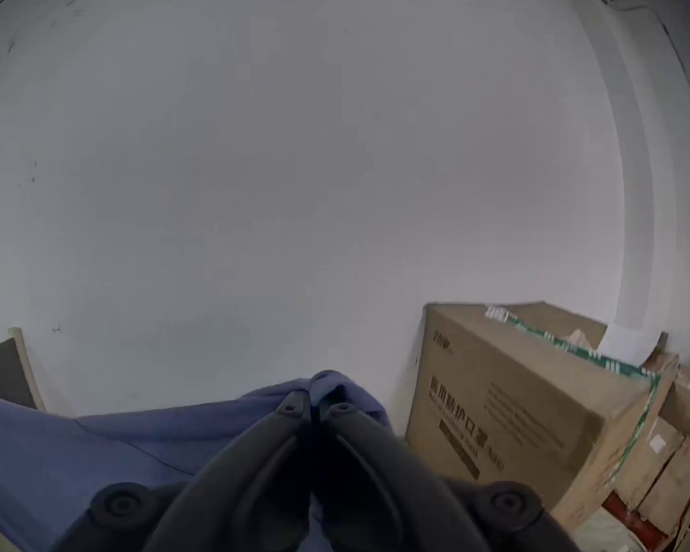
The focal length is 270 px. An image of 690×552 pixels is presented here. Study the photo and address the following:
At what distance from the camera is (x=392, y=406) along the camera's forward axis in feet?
2.793

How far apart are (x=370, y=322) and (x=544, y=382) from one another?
1.647ft

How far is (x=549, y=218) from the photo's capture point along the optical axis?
33.02 inches

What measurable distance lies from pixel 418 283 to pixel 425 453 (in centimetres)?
53.0

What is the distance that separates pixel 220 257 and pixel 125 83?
668 millimetres

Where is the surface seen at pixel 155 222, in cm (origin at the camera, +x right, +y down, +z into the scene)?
(-51.3, -15.2, 62.1)

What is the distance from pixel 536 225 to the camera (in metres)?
0.834

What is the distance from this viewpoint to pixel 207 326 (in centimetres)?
69.4

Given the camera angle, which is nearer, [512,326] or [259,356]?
[512,326]

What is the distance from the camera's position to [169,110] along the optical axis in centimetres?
57.4

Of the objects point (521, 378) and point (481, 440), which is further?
point (481, 440)

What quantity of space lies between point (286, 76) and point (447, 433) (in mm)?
1065

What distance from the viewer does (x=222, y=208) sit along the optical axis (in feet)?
2.150

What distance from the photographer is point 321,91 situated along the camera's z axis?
65.2 centimetres

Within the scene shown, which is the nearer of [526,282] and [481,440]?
[481,440]

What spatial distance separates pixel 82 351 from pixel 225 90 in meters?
0.961

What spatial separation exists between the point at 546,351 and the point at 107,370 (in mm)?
1232

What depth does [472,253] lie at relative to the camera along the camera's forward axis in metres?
0.812

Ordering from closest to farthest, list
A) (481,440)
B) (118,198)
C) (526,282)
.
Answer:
(481,440)
(118,198)
(526,282)

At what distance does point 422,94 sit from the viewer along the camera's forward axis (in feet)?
2.301

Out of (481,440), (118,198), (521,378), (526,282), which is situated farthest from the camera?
(526,282)

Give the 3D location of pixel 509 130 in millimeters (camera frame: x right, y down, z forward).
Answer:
(584, -499, 764)

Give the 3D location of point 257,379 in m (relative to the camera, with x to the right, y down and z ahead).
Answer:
(-0.254, 0.307, 0.746)
